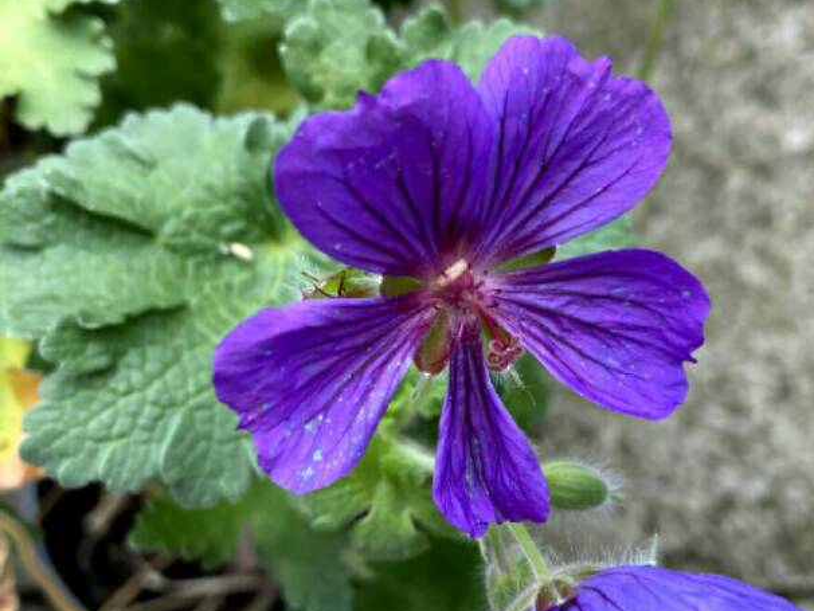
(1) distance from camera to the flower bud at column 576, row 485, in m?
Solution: 0.195
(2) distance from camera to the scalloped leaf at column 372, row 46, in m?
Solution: 0.225
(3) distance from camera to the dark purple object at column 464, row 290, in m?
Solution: 0.185
